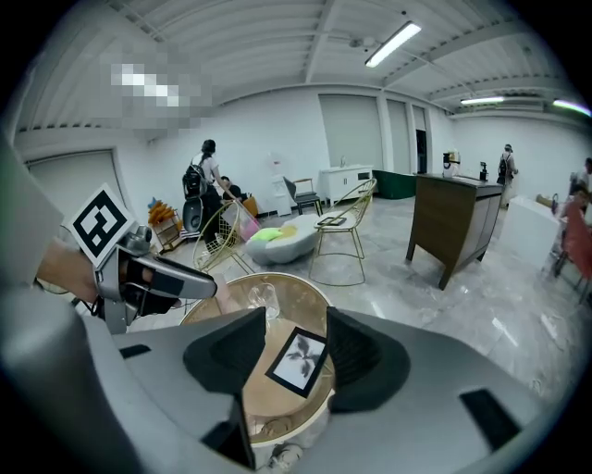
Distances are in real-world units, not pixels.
Could you work out the distance between the spot at pixel <319, 130> and the spot at pixel <225, 161>? Tell me briefly. Around 2.05 meters.
Does the spot at pixel <274, 290> appear closer to the camera than the spot at pixel <241, 275> in this picture? yes
Check: the spot at pixel <265, 158> nearer than 1.2 meters to camera? no
What depth would a depth sensor at the camera report for the spot at pixel <260, 275>? Answer in a sentence. The depth is 0.61 meters.
Between the spot at pixel <265, 158> and the spot at pixel <260, 275>, how far is it? Tell me briefly. About 2.72 meters, straight-line.
If you measured straight from the spot at pixel <241, 275> to the spot at pixel <272, 217> with a ruler, what would you get? Answer in a sentence. It comes to 1.84 meters.
The spot at pixel <272, 217>: less than 4.3 meters from camera? yes
